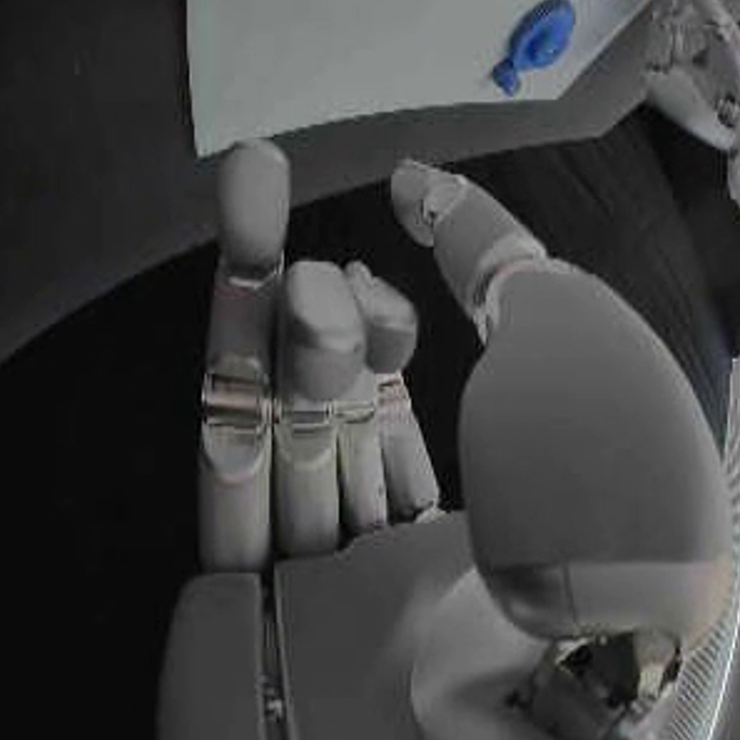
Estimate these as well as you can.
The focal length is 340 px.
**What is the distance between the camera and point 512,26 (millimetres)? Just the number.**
175

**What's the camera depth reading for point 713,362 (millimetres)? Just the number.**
1571

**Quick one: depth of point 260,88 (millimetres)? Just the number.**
153

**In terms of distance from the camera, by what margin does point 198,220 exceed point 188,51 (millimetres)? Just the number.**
122

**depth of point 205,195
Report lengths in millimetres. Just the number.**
216

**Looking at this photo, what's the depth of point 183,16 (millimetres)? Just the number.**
103

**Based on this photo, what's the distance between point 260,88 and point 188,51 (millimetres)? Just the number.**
48

